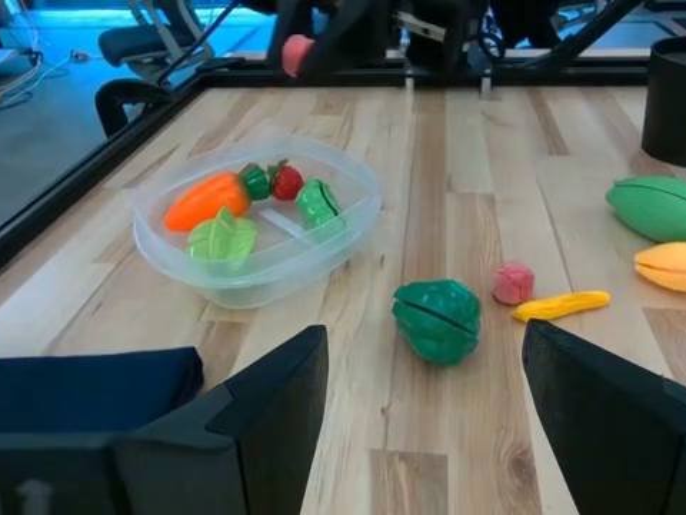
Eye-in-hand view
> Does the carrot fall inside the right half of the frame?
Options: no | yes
no
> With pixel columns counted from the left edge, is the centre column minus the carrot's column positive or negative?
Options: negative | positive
positive
